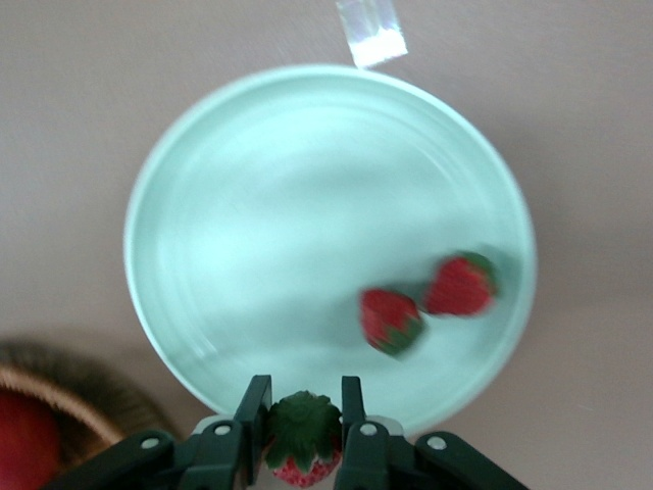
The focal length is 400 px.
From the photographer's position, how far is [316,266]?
8.42 inches

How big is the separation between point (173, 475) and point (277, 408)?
4.4 centimetres

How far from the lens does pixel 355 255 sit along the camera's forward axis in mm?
211

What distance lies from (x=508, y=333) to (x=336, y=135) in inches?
5.22

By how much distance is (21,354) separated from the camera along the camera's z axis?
24.9cm

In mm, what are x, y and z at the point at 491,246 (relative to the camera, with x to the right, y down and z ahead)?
(81, -1, 198)

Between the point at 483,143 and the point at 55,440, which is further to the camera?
the point at 55,440

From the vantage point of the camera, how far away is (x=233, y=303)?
22.2 centimetres

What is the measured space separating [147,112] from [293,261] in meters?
0.11

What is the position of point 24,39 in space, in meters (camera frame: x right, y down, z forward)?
(-0.149, -0.102, 0.192)

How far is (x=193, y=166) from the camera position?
196mm

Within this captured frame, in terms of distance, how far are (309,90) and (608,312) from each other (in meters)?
0.20

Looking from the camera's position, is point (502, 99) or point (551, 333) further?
point (551, 333)

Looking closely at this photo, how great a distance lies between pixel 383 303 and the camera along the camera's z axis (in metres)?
0.20

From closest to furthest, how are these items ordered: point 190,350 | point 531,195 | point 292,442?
point 292,442, point 531,195, point 190,350

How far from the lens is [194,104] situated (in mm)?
197

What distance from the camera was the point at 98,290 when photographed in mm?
233
